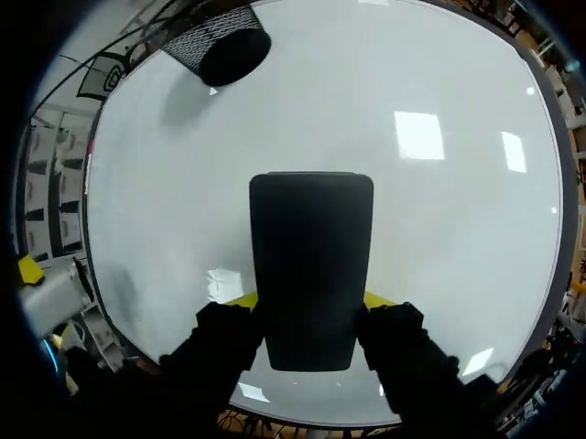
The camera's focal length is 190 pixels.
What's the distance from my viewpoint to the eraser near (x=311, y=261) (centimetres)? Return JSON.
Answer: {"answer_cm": 7.9}
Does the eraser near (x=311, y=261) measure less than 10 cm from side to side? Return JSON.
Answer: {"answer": true}
